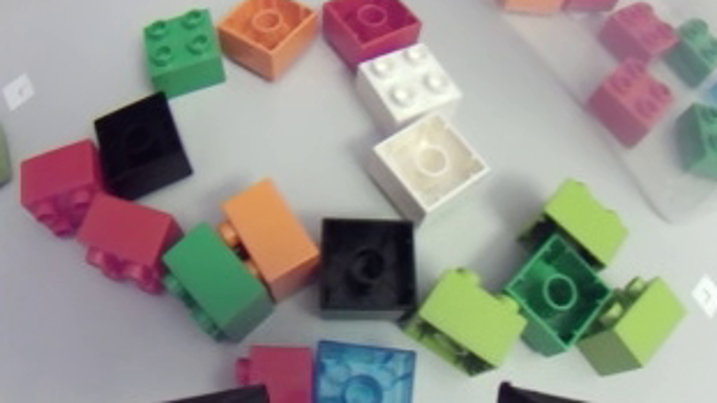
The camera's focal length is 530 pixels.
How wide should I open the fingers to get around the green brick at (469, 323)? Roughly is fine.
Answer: About 3 cm
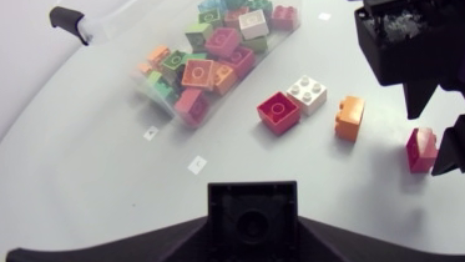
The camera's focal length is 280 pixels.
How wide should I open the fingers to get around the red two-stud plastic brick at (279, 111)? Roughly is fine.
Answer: About 4 cm
